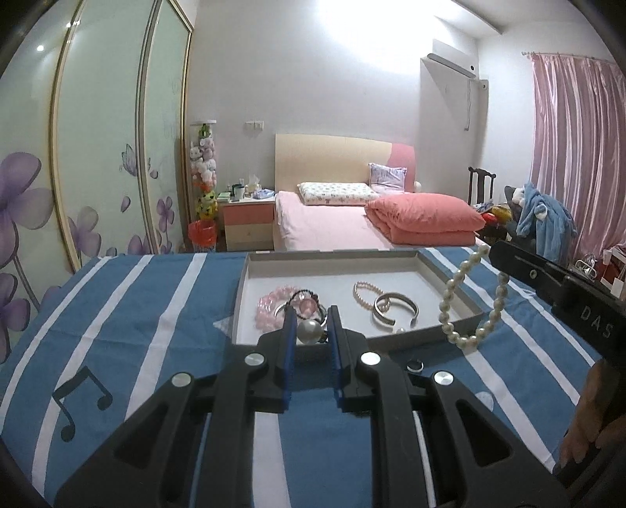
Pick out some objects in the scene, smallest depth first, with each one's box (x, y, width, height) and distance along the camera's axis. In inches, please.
silver ring: [372, 293, 47, 34]; 12.1 in
white tray: [232, 250, 250, 95]; 16.0 in
pink folded quilt: [365, 193, 120, 53]; 48.8 in
white patterned pillow: [298, 182, 82, 24]; 74.7 in

